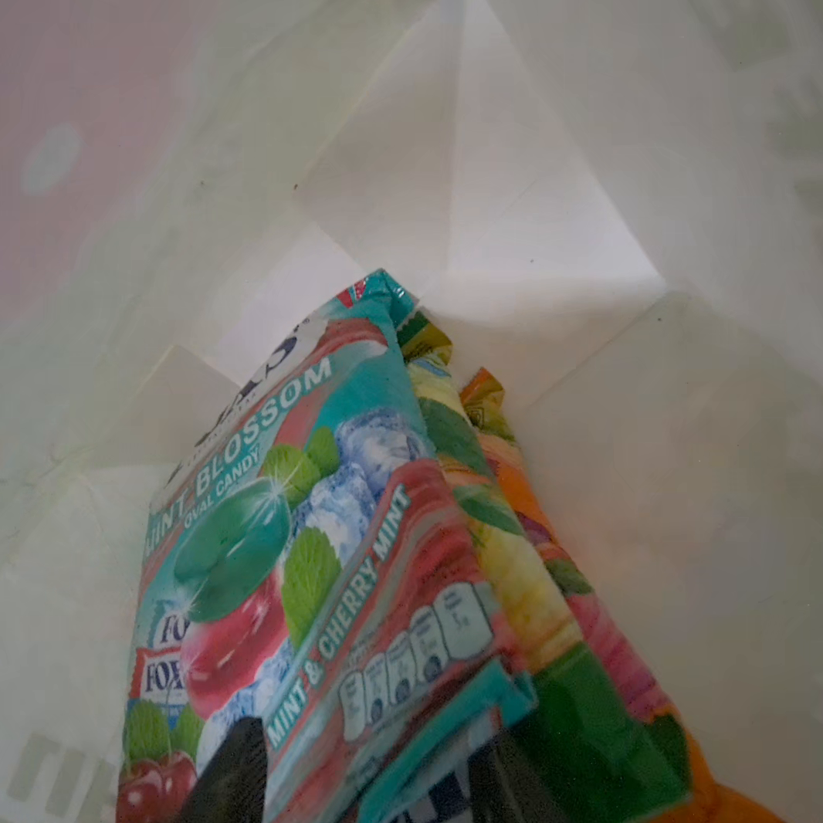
Operator: What move in the gripper's own frame would carry the fingertips to the teal packet at pixel (283, 560)?
Robot: 2.0 cm to the left; 0.0 cm up; 5.0 cm forward
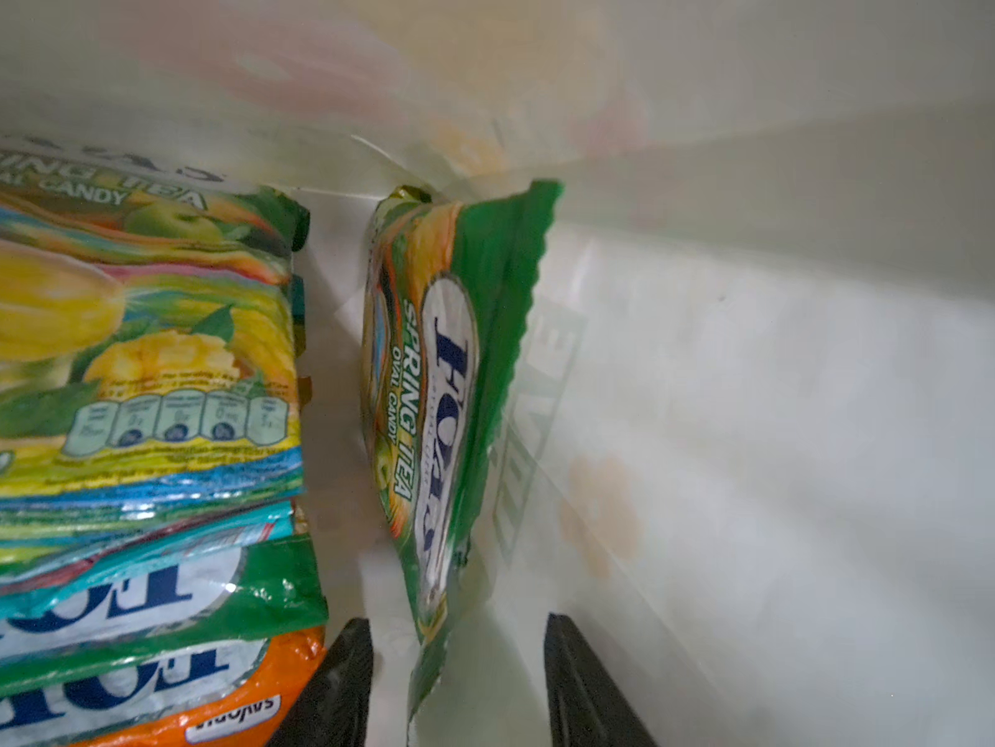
Operator: What move in the gripper's own frame would carry the fingertips to the orange packet at pixel (275, 680)?
Robot: 5.3 cm to the left; 3.8 cm down; 1.6 cm forward
